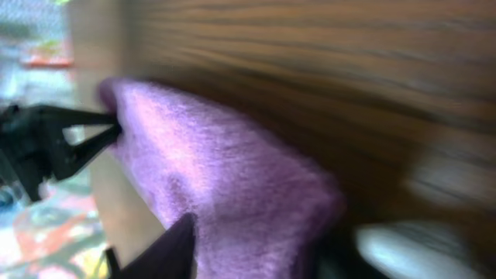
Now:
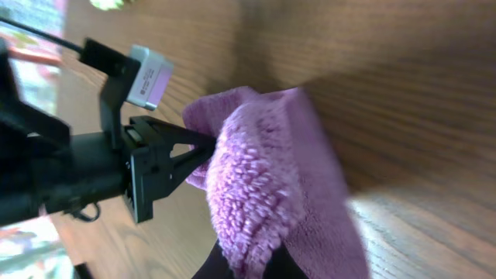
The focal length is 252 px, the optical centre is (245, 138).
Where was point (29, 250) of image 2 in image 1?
[98, 232]
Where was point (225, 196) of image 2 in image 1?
moved
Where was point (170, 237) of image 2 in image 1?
[139, 228]
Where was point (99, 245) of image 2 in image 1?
[114, 231]
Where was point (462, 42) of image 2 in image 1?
out of view
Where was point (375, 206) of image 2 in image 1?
hidden
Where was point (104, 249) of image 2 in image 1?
[116, 236]
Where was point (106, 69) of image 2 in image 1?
moved
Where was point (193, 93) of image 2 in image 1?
[122, 77]
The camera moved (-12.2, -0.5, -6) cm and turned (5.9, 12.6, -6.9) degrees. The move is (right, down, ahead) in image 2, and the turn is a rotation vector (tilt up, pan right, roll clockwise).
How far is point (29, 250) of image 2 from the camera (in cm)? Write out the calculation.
Same point in image 1: (98, 232)
Lens distortion: small
With the camera's turn undone = (98, 232) rotated by (-5.9, -12.6, 6.9) degrees = (-15, 257)
Parallax in x = -15 - 29 = -44 px
Pixels from centre = -15 - 245 = -260 px
Depth = (focal length * move right - pixels from centre * move ahead) / parallax = (252 * (-12.2) - (-260) * (-6)) / (-44) = (-3074.4 - 1560) / (-44) = -4634.4 / (-44) = 105.3 cm
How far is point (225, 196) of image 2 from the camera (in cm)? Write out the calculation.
Same point in image 1: it moved, so can't triangulate
Depth by eye: about 8.7 cm
